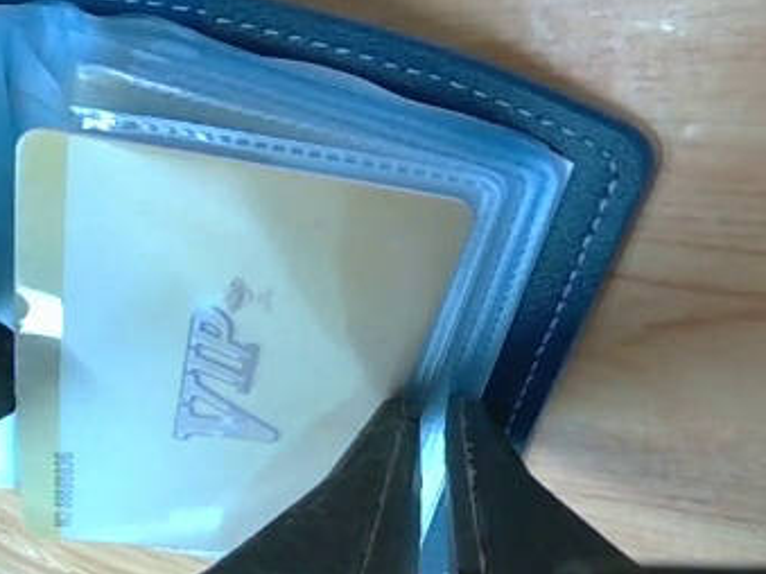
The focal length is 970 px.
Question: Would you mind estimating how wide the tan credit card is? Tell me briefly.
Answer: Best guess: 5.2 cm.

